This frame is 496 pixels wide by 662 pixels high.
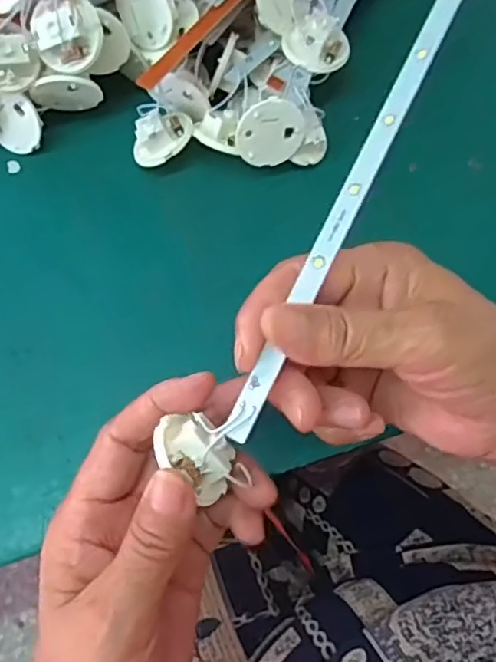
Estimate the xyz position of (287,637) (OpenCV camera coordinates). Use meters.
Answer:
(0.025, 0.195, 0.397)

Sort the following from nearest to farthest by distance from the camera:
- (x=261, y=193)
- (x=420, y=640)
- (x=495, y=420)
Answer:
(x=495, y=420) < (x=420, y=640) < (x=261, y=193)

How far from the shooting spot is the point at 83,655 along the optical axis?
207 millimetres

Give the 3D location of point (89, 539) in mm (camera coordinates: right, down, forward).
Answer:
(-61, 79, 232)

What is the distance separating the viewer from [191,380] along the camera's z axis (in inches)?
9.71

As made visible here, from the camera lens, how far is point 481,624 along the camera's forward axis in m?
0.302

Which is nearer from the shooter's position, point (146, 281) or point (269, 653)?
point (146, 281)

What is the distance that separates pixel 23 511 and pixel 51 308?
10.4 centimetres

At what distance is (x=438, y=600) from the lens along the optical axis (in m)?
0.327

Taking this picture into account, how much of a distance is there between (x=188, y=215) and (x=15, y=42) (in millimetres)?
125

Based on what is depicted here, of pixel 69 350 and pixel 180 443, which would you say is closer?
pixel 180 443

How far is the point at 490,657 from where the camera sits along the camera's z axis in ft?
0.931

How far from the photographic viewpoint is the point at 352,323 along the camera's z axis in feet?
0.699

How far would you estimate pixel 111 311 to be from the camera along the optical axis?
0.328m

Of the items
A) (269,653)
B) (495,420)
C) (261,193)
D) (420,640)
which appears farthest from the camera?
(269,653)

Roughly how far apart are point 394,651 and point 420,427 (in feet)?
0.419

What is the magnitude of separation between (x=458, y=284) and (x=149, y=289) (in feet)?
0.548

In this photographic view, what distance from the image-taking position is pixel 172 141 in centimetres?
33.5

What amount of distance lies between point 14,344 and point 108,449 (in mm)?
106

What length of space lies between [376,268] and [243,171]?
0.470ft

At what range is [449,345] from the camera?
210 millimetres

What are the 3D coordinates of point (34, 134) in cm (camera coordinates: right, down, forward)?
(-12.1, -11.1, 33.6)

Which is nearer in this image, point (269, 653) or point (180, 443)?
point (180, 443)
